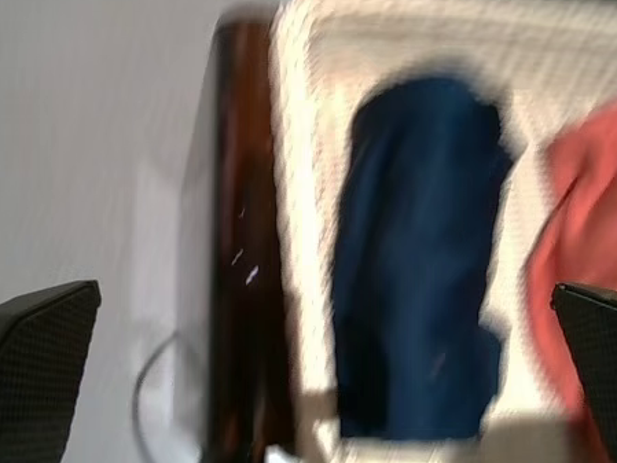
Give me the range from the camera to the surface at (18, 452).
About 7.8cm.

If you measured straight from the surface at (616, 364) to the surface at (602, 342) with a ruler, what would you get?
About 0.5cm.

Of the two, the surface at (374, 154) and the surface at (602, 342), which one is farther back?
The surface at (374, 154).

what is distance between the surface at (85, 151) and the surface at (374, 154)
About 50.1cm.

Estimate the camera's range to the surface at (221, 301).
About 31.4cm.

